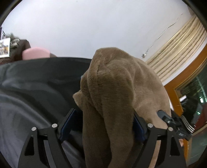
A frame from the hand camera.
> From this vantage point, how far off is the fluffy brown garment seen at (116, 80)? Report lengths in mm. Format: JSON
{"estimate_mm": 84}
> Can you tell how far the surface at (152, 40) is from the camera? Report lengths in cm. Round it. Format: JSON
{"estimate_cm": 70}
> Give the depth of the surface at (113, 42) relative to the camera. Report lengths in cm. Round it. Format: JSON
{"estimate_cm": 71}
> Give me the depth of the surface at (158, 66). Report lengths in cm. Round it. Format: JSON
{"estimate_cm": 81}
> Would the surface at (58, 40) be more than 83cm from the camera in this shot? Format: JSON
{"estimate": false}
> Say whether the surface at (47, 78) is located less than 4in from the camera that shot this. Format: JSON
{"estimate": false}
